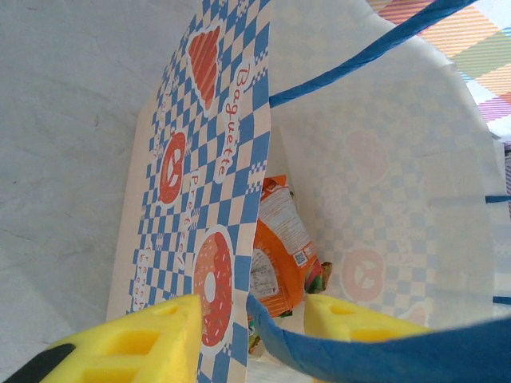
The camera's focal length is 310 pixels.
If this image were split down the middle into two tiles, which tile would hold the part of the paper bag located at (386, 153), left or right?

right

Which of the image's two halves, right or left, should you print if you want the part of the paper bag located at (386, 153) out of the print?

left

